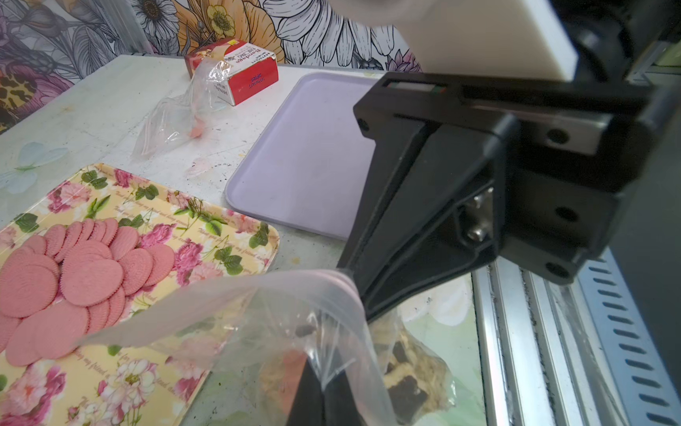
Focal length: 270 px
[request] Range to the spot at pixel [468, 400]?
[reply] 0.200 metres
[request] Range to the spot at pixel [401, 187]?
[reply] 0.096 metres
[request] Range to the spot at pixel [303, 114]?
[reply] 0.418 metres
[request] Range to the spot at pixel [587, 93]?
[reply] 0.080 metres
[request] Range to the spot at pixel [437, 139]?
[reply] 0.094 metres
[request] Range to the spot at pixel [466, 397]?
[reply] 0.202 metres
